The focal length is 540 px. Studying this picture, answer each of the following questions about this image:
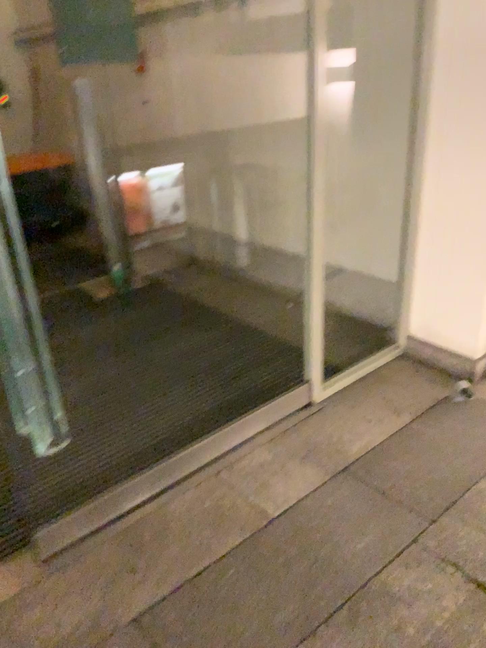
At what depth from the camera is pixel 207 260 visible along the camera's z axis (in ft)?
13.4

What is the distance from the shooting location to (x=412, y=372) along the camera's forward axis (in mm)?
2600

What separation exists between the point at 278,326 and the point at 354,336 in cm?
44

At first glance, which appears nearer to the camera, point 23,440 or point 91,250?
point 23,440

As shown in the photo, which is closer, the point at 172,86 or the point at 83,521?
the point at 83,521

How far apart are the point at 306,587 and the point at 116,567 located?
0.58m

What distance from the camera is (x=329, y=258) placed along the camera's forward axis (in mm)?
3090

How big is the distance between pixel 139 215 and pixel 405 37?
2422mm

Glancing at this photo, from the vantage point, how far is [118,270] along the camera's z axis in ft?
12.2

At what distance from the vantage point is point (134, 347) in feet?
9.77

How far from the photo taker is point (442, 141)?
233 centimetres

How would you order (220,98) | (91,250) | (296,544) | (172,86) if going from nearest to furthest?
(296,544), (220,98), (172,86), (91,250)

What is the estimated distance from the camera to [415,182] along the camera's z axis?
93.6 inches

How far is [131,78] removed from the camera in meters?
3.87

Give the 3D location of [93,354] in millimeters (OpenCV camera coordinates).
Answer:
(-795, 201, 2906)

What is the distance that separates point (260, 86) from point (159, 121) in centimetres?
101

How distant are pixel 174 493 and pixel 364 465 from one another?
0.71 meters

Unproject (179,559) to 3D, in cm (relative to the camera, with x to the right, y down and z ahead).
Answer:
(-19, 75, 168)

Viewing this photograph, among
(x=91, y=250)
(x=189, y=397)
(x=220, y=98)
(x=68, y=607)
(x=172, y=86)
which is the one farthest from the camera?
(x=91, y=250)

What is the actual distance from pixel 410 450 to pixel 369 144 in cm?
151

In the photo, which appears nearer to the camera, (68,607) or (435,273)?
(68,607)

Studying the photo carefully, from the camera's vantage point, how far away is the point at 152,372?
2717mm

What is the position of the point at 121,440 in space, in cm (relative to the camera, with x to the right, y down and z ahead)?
(-50, 51, 224)
